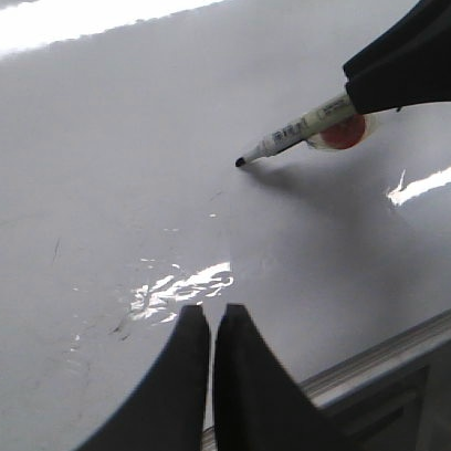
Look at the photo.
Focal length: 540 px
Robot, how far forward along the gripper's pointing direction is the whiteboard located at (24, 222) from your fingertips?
182 millimeters
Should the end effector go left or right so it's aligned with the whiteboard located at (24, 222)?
left
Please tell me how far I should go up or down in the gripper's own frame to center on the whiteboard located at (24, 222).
down: 52 millimeters
